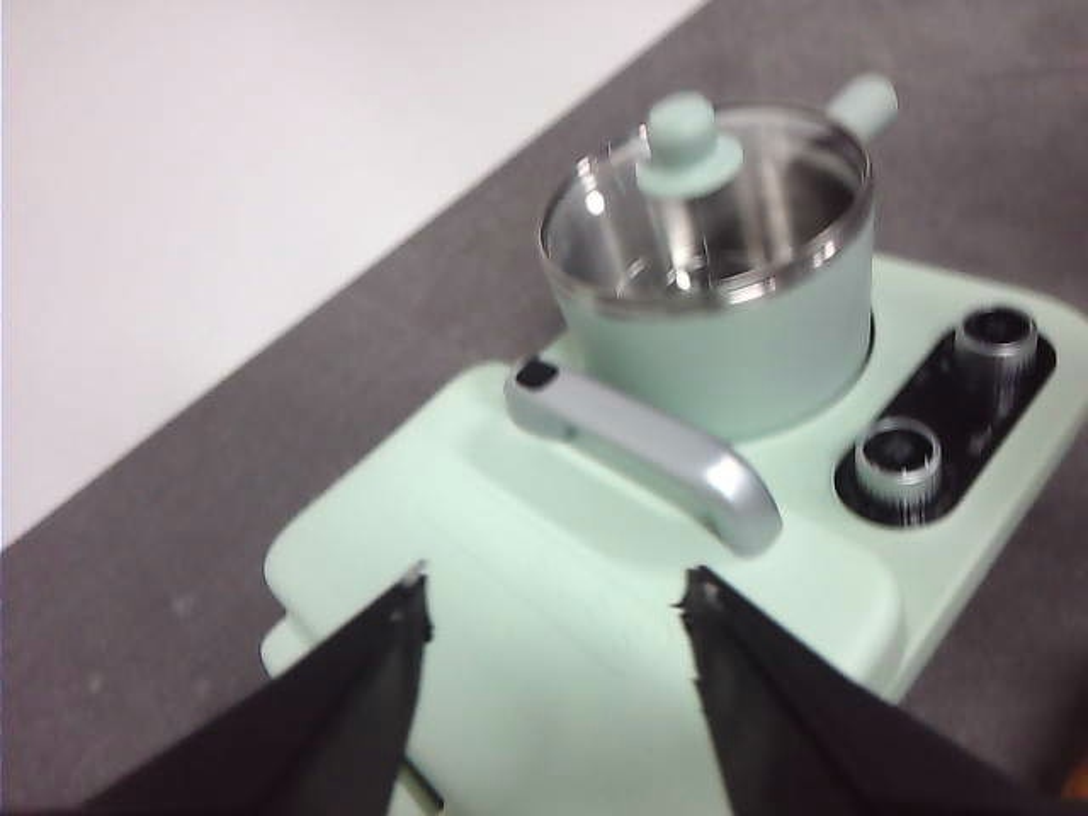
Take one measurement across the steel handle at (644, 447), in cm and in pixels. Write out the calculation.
Actual size ≈ 13.8 cm
Edge pixels: (512, 369), (781, 529)
Size in the image = sqrt((781 - 512)^2 + (529 - 369)^2) = 313 px
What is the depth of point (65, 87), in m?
0.526
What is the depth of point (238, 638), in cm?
46.1
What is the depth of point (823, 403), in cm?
37.0
